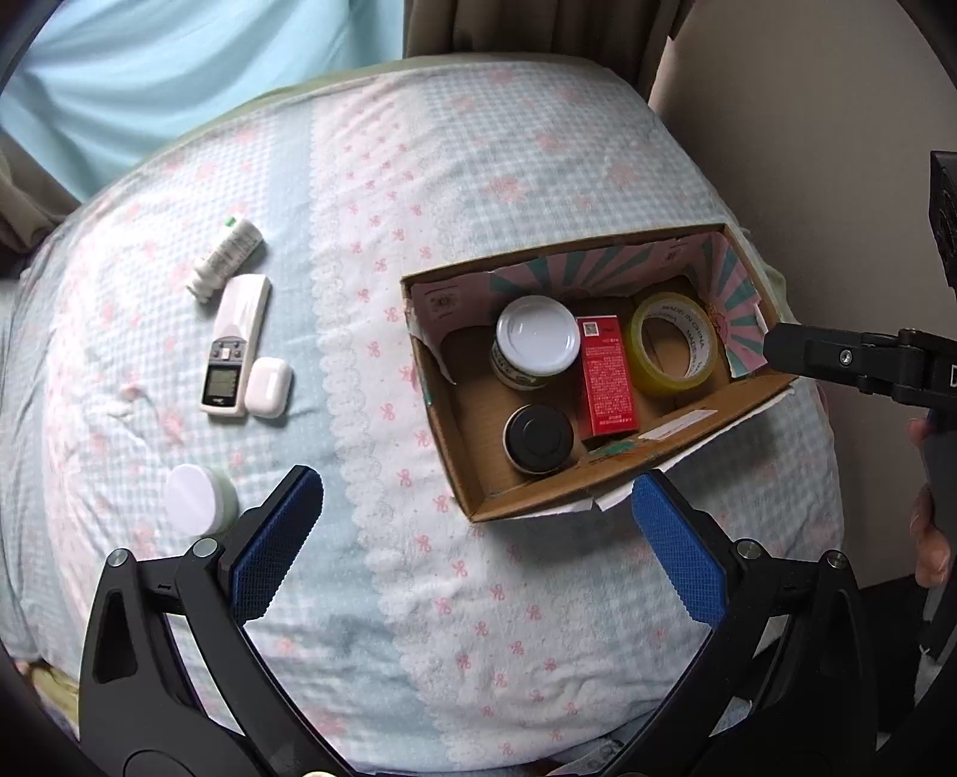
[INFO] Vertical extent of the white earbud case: 0.015 m
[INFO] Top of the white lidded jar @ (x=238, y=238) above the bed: 0.049 m
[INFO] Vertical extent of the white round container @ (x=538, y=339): 0.053 m
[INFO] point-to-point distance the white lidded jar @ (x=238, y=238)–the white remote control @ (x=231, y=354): 0.134 m
